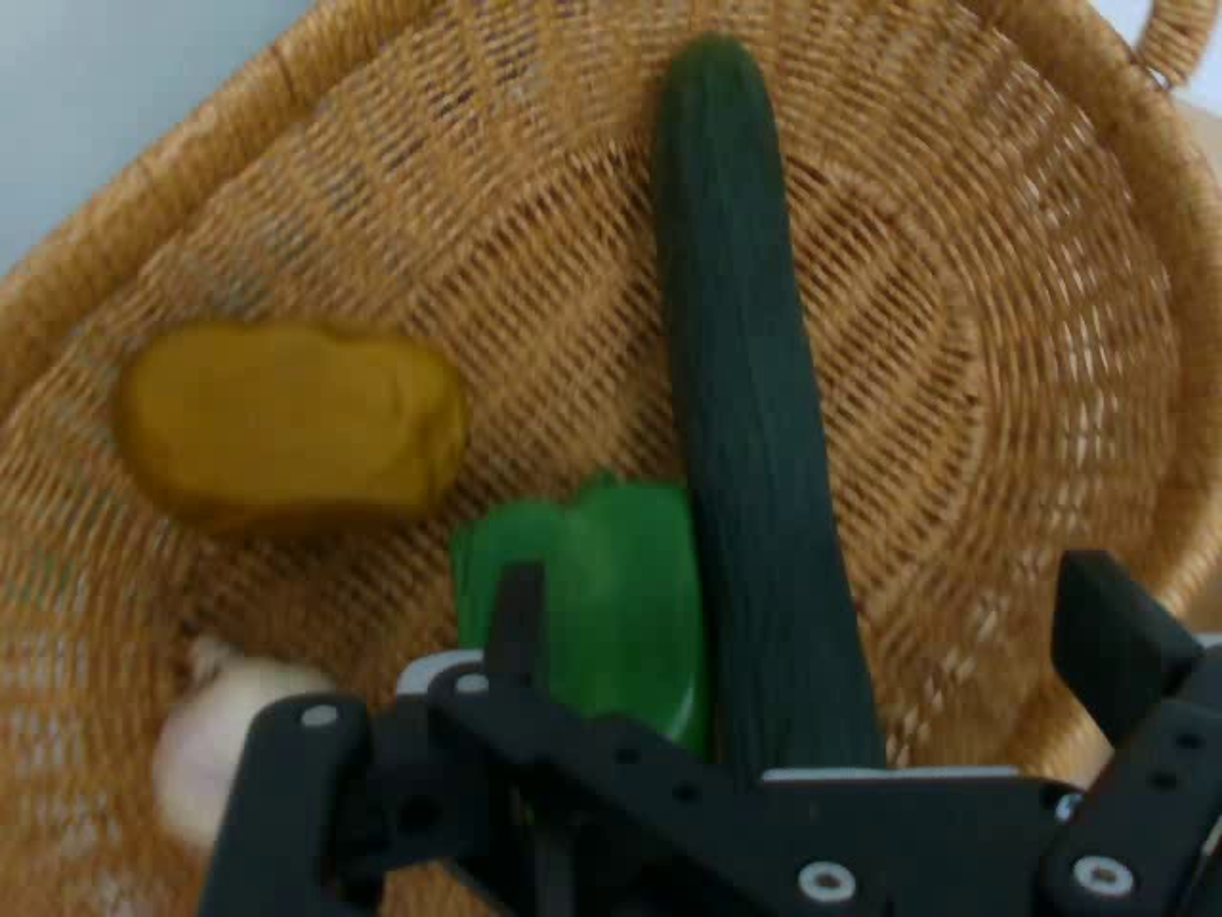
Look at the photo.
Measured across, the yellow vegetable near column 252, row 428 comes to 5.5 cm.
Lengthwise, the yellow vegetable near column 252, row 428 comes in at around 8.9 cm.
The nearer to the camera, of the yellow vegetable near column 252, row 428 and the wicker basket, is the yellow vegetable.
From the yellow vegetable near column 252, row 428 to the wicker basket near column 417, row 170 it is 10.6 cm.
